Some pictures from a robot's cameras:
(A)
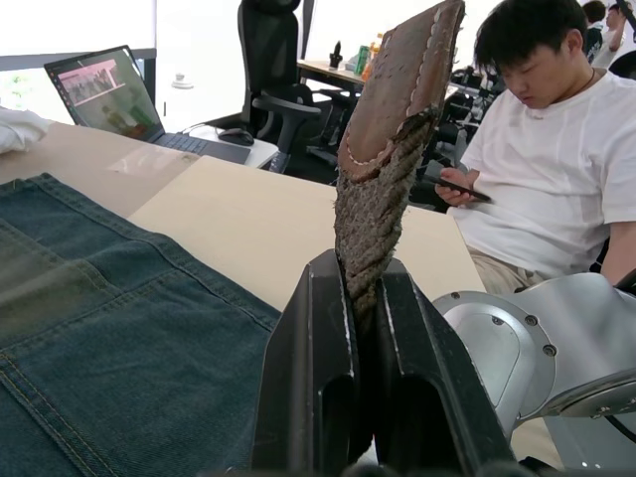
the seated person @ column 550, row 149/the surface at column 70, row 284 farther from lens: seated person @ column 550, row 149
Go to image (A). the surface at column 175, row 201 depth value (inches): 18.9
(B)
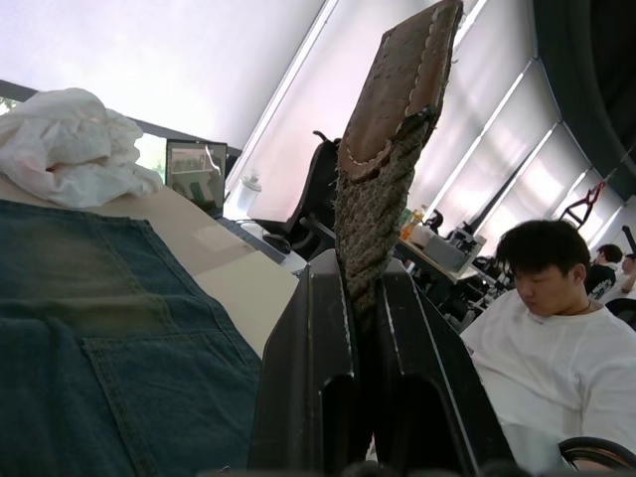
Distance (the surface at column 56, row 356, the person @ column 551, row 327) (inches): 43.4
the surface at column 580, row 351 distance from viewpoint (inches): 36.8
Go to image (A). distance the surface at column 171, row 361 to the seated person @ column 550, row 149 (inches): 37.6
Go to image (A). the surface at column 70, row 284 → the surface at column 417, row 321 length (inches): 12.9
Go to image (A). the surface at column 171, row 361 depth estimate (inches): 10.8
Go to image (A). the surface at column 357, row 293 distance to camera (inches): 2.8
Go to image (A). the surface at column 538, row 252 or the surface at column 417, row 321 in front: surface at column 417, row 321
